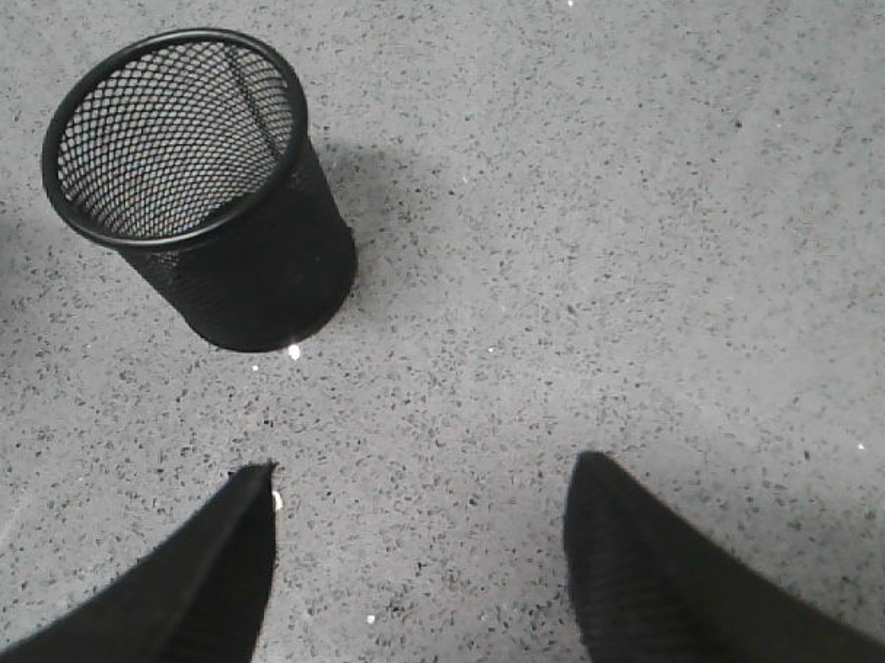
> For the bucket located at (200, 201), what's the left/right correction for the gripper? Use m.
0.098m to the left.
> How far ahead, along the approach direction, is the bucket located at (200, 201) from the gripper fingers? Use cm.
22.3cm.
